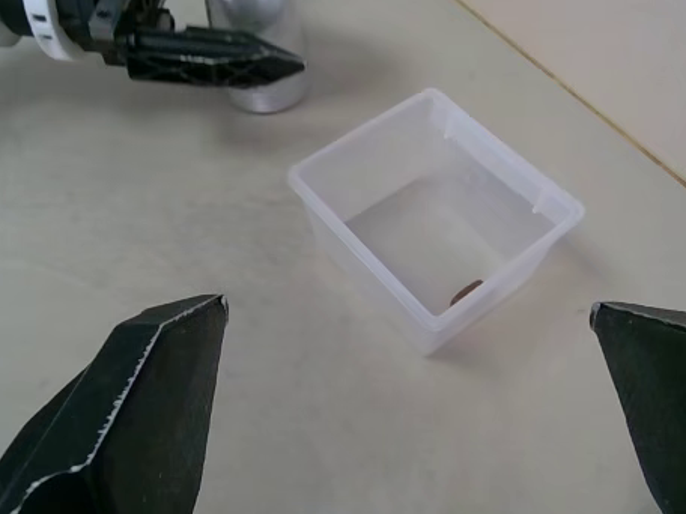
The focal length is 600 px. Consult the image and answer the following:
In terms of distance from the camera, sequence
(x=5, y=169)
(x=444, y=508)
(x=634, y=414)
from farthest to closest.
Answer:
1. (x=5, y=169)
2. (x=444, y=508)
3. (x=634, y=414)

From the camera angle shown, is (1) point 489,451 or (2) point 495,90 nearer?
(1) point 489,451

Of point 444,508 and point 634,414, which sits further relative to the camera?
point 444,508

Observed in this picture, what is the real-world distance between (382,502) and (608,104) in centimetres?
24.7

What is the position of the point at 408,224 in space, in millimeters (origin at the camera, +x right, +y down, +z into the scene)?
(30, -15, 277)

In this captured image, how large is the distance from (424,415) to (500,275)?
0.199 ft

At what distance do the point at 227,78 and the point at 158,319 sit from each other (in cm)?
21.4

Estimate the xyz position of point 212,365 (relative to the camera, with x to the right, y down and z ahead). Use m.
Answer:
(-0.022, 0.018, 0.099)

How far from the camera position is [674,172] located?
29.8 centimetres

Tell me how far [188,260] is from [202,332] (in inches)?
7.08

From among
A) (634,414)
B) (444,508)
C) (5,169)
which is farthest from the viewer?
(5,169)

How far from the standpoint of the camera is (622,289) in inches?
10.15

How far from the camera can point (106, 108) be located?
320 mm

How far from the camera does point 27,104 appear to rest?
32.1 centimetres

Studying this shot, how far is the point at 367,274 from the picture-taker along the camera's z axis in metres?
0.24

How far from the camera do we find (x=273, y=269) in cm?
26.4

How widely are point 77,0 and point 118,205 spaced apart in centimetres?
8.9

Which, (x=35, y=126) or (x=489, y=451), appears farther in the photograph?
(x=35, y=126)

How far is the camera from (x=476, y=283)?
0.842ft

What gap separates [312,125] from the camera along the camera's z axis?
1.036 feet

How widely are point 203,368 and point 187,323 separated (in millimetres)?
11

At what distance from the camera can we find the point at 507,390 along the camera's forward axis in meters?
0.23

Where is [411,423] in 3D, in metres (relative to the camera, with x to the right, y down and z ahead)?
(0.026, 0.063, 0.224)
